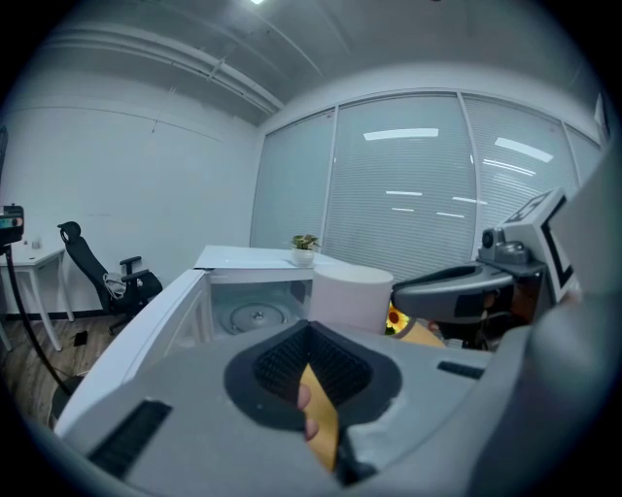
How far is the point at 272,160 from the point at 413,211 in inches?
65.30

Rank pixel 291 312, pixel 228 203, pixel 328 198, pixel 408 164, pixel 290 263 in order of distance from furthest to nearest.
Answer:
1. pixel 228 203
2. pixel 328 198
3. pixel 408 164
4. pixel 291 312
5. pixel 290 263

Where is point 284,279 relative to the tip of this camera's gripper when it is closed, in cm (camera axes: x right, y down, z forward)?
(-6.8, 1.9, 22.5)

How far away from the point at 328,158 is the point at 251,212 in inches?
49.51

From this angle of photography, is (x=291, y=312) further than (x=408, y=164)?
No

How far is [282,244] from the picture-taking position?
5.065 ft

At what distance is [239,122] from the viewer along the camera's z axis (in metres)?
1.586

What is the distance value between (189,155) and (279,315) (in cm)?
196.1

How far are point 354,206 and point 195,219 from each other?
5.515 ft

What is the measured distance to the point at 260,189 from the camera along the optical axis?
5.827 feet

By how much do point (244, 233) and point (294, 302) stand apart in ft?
5.466

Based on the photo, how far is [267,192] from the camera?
1689 mm

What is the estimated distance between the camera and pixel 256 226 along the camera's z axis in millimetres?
1827

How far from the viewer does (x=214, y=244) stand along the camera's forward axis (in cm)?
161.3

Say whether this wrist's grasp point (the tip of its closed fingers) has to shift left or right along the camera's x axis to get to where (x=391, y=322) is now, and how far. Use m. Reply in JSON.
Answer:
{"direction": "right", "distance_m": 0.216}

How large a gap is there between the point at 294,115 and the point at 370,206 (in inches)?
59.87

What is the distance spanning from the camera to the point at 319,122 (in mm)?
1256

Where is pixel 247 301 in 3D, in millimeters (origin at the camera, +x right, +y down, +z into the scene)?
(-242, 206, 523)

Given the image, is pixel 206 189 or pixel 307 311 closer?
pixel 307 311

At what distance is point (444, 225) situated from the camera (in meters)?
0.727

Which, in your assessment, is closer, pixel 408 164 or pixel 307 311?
pixel 307 311

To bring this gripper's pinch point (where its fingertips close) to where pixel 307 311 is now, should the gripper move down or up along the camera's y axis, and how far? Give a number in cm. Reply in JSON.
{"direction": "down", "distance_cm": 15.1}

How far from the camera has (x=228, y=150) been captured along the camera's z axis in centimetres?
157.1

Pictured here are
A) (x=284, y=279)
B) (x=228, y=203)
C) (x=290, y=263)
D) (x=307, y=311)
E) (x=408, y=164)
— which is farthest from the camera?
(x=228, y=203)

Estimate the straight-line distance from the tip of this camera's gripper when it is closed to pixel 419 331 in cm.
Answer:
66.4

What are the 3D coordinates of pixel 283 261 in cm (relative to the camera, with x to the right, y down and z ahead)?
(-7.2, 3.6, 39.0)

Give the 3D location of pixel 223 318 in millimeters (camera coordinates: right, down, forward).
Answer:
(-262, 213, 380)
